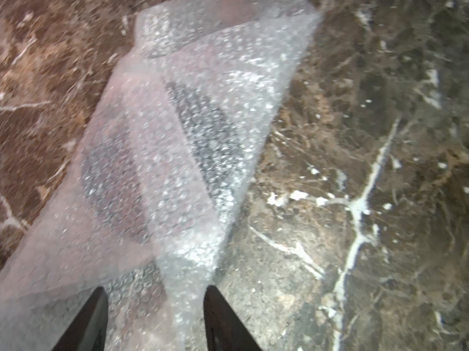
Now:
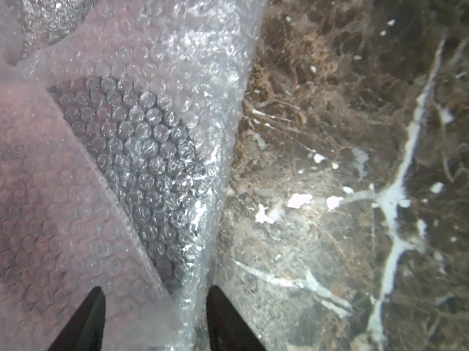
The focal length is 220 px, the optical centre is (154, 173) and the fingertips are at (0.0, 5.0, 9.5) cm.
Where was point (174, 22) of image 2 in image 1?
[240, 64]
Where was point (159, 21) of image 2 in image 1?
[231, 62]
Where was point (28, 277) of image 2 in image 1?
[109, 199]
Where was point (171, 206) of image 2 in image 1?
[219, 171]
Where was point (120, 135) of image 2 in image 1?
[192, 121]
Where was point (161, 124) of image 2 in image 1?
[220, 121]
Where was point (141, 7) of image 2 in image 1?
[221, 51]
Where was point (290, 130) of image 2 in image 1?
[298, 149]
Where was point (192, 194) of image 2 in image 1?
[233, 168]
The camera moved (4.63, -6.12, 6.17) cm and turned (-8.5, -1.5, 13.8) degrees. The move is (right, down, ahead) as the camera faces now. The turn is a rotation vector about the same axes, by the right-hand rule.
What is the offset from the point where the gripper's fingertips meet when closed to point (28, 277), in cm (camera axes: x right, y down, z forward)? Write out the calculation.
Same point in image 1: (109, 199)
Lens distortion: small
Corrected for the turn = (109, 199) rotated by (8.5, 1.5, -13.8) degrees = (119, 176)
Shift in y = 176 - 277 = -101 px
Pixels from centre = 176 - 173 = 3 px
Depth = (focal length * move down - pixels from centre * move ahead) / shift = (220 * (-6.12) - 3 * 6.17) / (-101) = (-1346.4 - 18.51) / (-101) = -1364.91 / (-101) = 13.5 cm
Right of the camera ~ -7.7 cm
Down from the camera ~ 6.0 cm
From the fingertips = (right, down, depth) - fingertips = (-7.7, 6.0, 13.5) - (0.0, 5.0, 9.5) = (-7.7, 1.0, 4.0) cm
Between the fingers? no
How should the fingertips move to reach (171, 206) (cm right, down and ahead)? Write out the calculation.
Same point in image 1: (219, 171)
Lens distortion: small
Corrected for the turn = (219, 171) rotated by (8.5, 1.5, -13.8) degrees = (220, 122)
Shift in y = 122 - 206 = -84 px
Pixels from centre = 122 - 173 = -51 px
Depth = (focal length * move down - pixels from centre * move ahead) / shift = (220 * (-6.12) - (-51) * 6.17) / (-84) = (-1346.4 - (-314.67)) / (-84) = -1031.73 / (-84) = 12.3 cm
Right of the camera ~ 1.0 cm
Down from the camera ~ 1.7 cm
From the fingertips = (right, down, depth) - fingertips = (1.0, 1.7, 12.3) - (0.0, 5.0, 9.5) = (1.0, -3.3, 2.8) cm
Between the fingers? no
